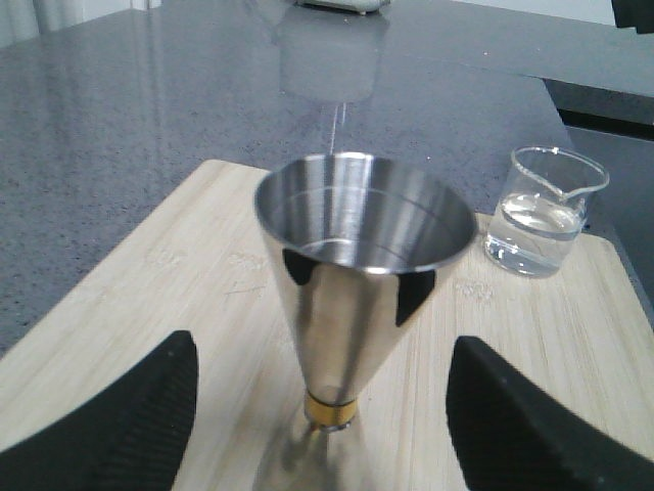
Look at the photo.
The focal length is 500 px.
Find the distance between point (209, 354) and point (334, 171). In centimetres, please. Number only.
12.6
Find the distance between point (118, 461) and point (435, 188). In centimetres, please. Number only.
8.1
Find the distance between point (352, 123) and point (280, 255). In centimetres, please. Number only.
41.4
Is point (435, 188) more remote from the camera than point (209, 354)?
no
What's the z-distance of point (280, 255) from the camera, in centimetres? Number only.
9.8
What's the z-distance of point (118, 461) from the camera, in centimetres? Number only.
7.1
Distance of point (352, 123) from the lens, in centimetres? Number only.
49.6
